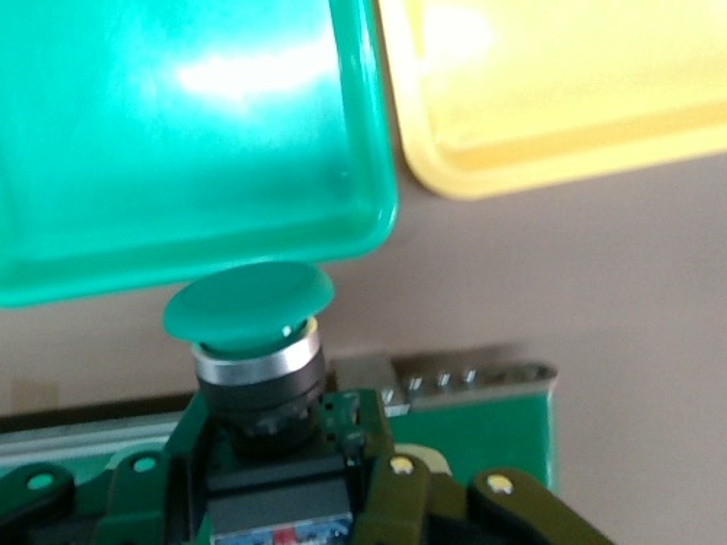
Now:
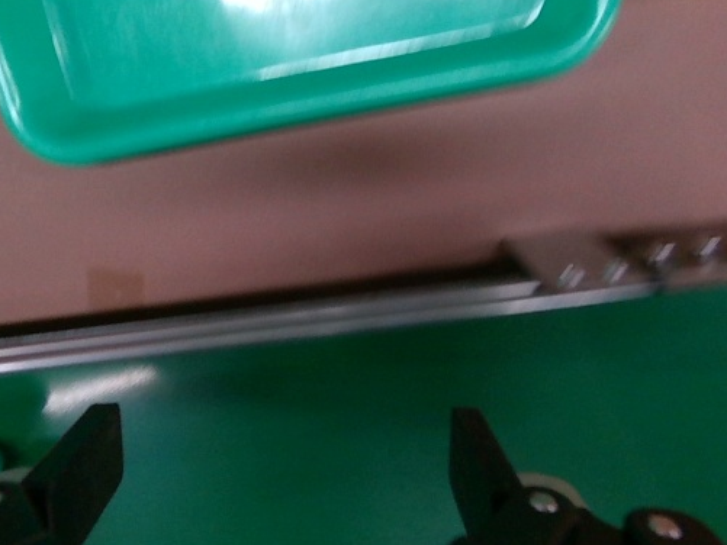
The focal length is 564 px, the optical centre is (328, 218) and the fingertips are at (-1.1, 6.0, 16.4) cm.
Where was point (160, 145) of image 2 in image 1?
[76, 296]
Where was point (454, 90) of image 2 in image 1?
[292, 261]
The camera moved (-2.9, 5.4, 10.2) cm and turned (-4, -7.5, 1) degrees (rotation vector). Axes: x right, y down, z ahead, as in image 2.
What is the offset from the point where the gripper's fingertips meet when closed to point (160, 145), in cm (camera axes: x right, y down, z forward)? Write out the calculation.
Match in image 1: (76, 296)
Lens distortion: small
With the camera's turn undone = (76, 296) rotated by (4, 7.5, -1) degrees = (163, 257)
Parallax in y = 257 − 145 = 112 px
Pixels from centre = 257 − 218 = 39 px
Depth = (focal length × move down − pixels from centre × move ahead) ÷ parallax = (564 × 5.4 − 39 × 10.2) ÷ 112 = (3045.6 − 397.8) ÷ 112 = 2647.8 ÷ 112 = 23.6 cm
Right of the camera = (x − centre x) × depth ÷ focal length = (160 − 328) × 23.6 ÷ 564 = -7.0 cm
Down from the camera = (y − centre y) × depth ÷ focal length = (145 − 218) × 23.6 ÷ 564 = -3.1 cm
From the fingertips = (right, down, depth) − fingertips = (-7.0, -3.1, 23.6) − (-1.1, 6.0, 16.4) = (-5.9, -9.1, 7.2) cm
Is that point where the fingertips would close? no
